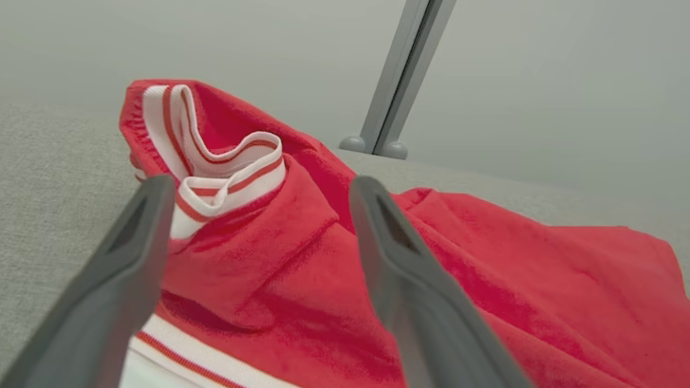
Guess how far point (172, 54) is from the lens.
Approximately 60.9 cm
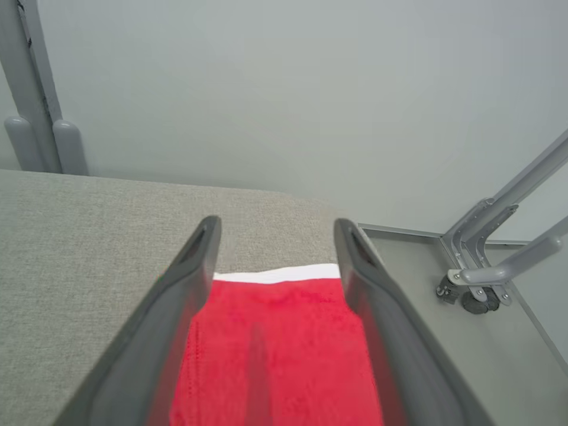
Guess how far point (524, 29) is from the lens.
Approximately 46.6 cm
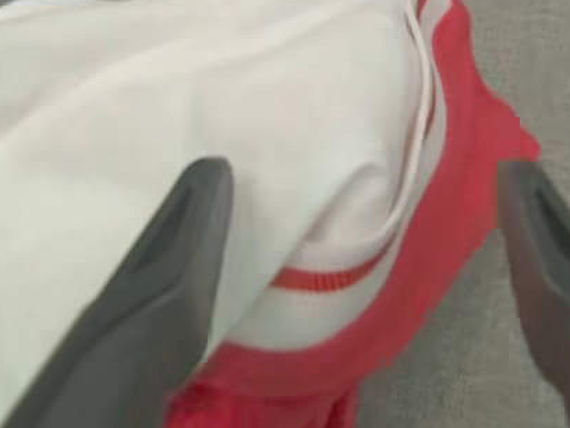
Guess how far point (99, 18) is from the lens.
Approximately 14.8 cm
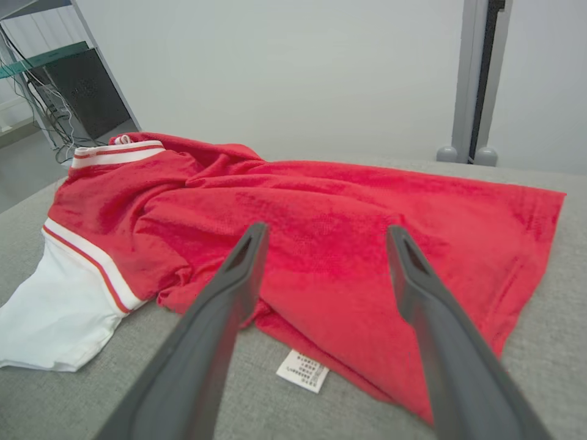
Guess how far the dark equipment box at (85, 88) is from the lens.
Approximately 188.1 cm
